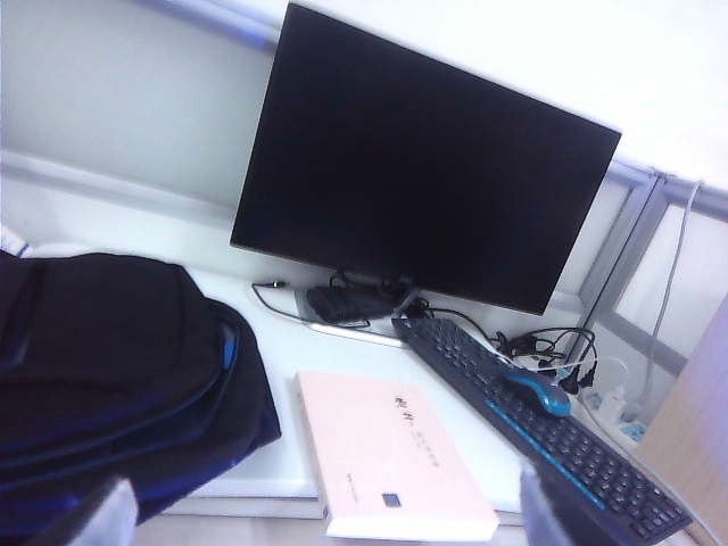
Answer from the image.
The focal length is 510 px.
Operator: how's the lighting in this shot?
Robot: it's very bright, with the white wall and desk looking washed out.
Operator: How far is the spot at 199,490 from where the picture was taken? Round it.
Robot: 43 centimetres
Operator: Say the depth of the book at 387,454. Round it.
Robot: 50 centimetres
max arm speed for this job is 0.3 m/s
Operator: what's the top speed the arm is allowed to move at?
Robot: the arm can move at up to 0.3 m/s.
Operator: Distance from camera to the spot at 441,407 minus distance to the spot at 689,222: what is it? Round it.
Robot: -27 centimetres
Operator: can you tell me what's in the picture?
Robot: a white desk with a black monitor, a dark bag, a pale pink box or book, and a black keyboard with a blue and black mouse resting on it, plus some tangled cables.
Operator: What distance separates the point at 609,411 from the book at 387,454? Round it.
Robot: 53 centimetres
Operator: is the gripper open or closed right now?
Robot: it looks open, with the two blurry fingertips far apart at the bottom of the view.
